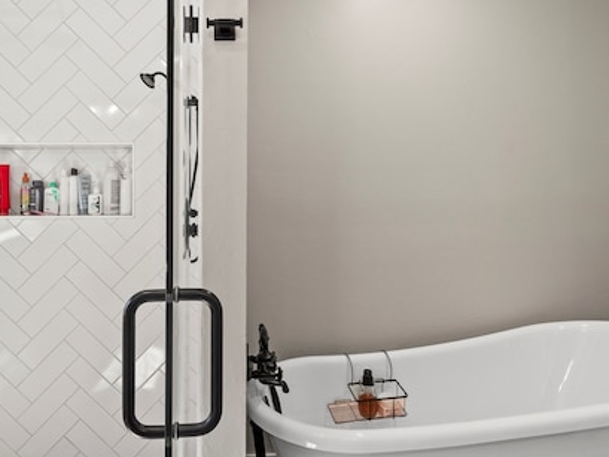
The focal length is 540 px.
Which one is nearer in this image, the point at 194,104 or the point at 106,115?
the point at 194,104

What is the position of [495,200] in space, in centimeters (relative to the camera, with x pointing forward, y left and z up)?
(263, -87, 13)

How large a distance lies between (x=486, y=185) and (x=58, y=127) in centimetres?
194

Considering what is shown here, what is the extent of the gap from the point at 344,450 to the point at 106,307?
1.23 meters

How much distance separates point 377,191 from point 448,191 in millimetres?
335

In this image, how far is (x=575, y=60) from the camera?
2.68 metres

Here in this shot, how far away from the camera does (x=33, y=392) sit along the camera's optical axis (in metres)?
2.17

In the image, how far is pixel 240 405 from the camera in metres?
1.54

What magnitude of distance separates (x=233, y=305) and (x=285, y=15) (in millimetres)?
1470

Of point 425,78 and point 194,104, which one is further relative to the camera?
point 425,78

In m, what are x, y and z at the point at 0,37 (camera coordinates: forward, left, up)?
(2.15, 1.28, 0.81)

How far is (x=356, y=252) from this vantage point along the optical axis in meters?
2.50

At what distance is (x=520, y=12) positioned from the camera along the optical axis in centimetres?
264

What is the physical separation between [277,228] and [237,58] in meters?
1.02

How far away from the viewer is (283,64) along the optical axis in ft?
7.95

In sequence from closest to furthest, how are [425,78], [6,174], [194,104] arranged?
[194,104] < [6,174] < [425,78]

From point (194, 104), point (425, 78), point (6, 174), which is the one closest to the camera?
point (194, 104)

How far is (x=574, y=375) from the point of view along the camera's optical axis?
2440 millimetres

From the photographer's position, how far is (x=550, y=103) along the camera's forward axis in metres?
2.67

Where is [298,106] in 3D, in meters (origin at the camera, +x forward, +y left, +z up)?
(2.44, 0.03, 0.55)

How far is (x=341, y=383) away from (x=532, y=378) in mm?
865

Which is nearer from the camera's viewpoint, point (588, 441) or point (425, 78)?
point (588, 441)

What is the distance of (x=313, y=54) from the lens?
2.45m
